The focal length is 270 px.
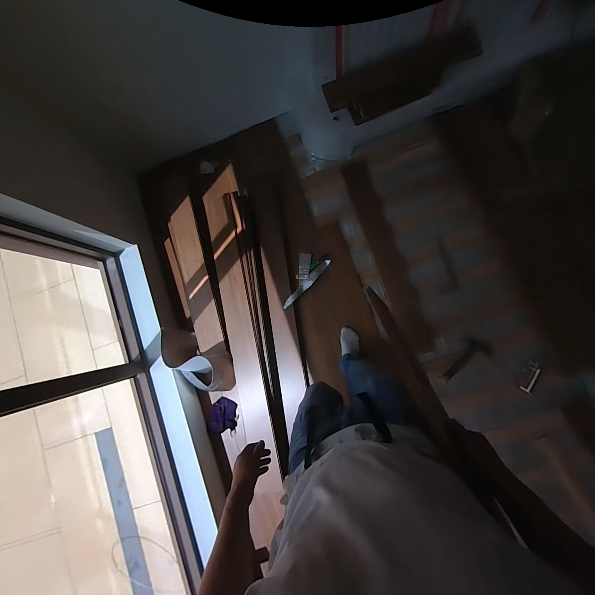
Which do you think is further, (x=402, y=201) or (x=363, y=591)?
(x=402, y=201)

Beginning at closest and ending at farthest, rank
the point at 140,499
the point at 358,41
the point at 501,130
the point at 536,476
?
1. the point at 358,41
2. the point at 536,476
3. the point at 501,130
4. the point at 140,499

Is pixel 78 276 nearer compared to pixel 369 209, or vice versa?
pixel 369 209

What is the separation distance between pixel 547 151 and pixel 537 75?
32.9 cm

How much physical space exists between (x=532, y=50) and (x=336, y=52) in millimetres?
896

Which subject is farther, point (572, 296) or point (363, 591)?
point (572, 296)

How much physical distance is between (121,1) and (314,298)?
141.6cm

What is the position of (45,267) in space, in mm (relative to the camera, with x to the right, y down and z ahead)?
(-1724, -207, 1815)

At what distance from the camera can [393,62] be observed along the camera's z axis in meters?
1.08

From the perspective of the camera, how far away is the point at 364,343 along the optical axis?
4.346 ft

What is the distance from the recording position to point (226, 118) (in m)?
1.42

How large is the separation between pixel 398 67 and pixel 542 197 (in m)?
0.89

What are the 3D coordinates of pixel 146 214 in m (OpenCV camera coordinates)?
(-0.820, -0.451, 1.443)

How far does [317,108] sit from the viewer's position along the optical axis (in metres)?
1.23

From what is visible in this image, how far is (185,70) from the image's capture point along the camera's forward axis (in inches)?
48.96

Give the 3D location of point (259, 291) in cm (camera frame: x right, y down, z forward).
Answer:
(-19.1, -3.3, 133.9)

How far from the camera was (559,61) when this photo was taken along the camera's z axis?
3.645 feet

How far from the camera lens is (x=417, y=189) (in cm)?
136.8

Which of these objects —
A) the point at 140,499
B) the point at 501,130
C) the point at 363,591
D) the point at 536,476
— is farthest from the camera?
the point at 140,499

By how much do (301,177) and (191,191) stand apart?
60.5 centimetres

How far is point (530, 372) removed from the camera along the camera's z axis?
3.925 ft

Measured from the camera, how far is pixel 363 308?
4.377 feet

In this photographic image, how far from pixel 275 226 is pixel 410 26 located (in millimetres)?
931
